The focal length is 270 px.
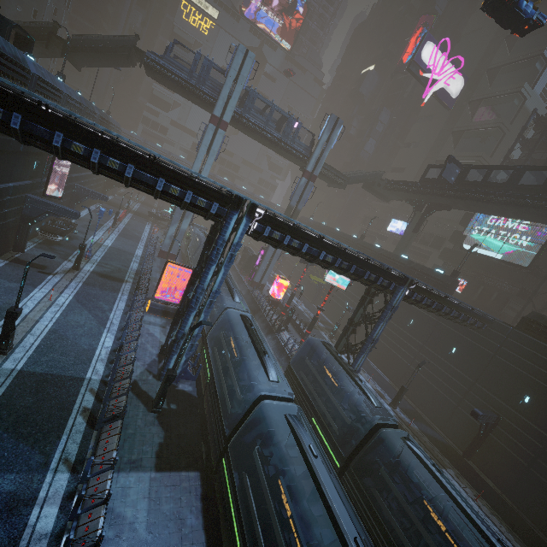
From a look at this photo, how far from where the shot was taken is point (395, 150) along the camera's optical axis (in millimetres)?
72625

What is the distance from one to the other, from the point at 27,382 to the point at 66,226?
2078 cm

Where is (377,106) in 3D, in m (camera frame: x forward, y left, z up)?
(79.69, -30.26, 48.68)

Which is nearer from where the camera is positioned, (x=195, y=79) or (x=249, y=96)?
(x=195, y=79)

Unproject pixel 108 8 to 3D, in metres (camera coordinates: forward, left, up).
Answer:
(65.56, 39.44, 63.62)

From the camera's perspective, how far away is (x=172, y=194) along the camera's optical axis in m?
13.3

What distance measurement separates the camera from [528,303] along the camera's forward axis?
3319cm

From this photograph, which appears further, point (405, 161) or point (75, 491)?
point (405, 161)

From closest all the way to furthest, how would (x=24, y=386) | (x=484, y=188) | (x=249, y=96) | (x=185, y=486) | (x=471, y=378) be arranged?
(x=185, y=486), (x=24, y=386), (x=471, y=378), (x=484, y=188), (x=249, y=96)

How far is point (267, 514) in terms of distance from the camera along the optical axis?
1072cm

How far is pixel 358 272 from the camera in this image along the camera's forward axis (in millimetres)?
18578

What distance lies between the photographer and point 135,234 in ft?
136

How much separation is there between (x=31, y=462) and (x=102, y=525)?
400 centimetres

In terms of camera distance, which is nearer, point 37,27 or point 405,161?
point 37,27

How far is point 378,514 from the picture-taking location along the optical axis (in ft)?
40.2

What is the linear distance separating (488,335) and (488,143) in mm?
40594

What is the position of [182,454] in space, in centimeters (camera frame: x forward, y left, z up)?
(1303, 434, -861)

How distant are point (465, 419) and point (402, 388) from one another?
5.92 metres

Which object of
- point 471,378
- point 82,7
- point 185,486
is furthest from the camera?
point 82,7

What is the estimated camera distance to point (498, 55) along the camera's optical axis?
51.3m

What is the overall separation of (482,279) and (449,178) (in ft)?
52.0

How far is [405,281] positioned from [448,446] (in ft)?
55.3

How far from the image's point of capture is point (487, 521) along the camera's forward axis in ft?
59.2
